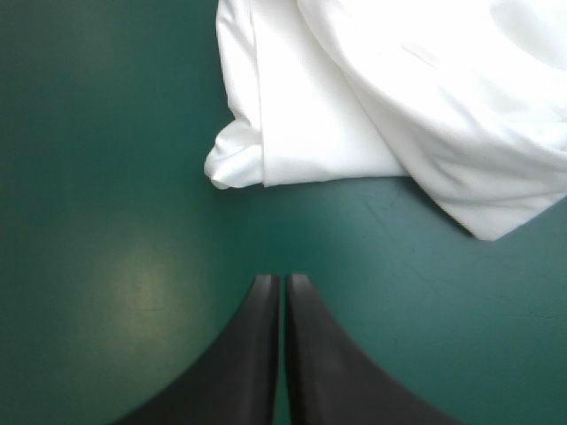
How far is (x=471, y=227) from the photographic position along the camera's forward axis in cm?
27.6

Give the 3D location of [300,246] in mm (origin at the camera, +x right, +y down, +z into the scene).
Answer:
(14, 36, 284)

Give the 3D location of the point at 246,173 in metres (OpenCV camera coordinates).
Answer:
(-0.021, -0.011, 0.274)

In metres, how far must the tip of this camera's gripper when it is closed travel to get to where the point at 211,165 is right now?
0.162

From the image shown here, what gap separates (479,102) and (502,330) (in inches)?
5.61

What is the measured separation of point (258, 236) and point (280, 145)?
0.061 meters

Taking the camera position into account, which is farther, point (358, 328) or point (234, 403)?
point (358, 328)

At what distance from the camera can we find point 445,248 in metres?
0.277

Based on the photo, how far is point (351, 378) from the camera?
0.231ft

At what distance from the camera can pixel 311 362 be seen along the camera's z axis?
76 millimetres

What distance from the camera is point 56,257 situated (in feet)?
0.975

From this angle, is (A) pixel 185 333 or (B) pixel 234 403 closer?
(B) pixel 234 403

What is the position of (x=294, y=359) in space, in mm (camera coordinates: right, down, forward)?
(3, 34, 89)

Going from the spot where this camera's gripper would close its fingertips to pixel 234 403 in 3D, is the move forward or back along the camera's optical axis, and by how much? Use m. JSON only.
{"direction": "back", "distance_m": 0.057}

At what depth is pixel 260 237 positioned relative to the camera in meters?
0.287

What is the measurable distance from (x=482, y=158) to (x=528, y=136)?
0.029 meters

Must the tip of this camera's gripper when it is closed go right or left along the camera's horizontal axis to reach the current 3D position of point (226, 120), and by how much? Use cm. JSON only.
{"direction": "left", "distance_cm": 3.7}

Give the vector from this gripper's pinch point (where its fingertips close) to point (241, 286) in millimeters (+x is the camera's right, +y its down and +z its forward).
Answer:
(-27, 31, 167)

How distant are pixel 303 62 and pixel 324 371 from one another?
0.793 ft

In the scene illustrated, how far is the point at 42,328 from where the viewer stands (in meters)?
0.297

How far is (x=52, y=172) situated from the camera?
0.981 ft

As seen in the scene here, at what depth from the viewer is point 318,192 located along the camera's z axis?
28.4cm

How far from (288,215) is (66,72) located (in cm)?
18.0

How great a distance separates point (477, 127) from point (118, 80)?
0.236 metres
